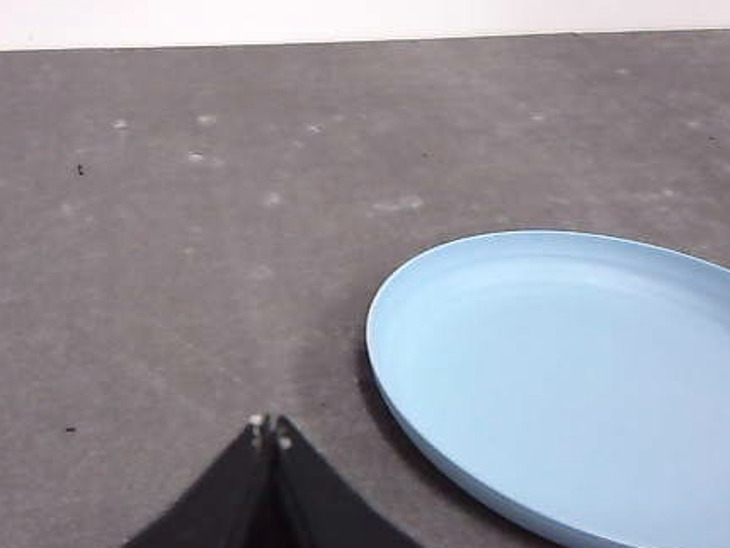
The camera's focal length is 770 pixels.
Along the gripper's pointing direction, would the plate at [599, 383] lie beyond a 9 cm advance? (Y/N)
Y
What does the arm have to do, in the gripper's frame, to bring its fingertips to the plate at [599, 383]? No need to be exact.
0.14 m right; 0.08 m down; 0.17 m forward
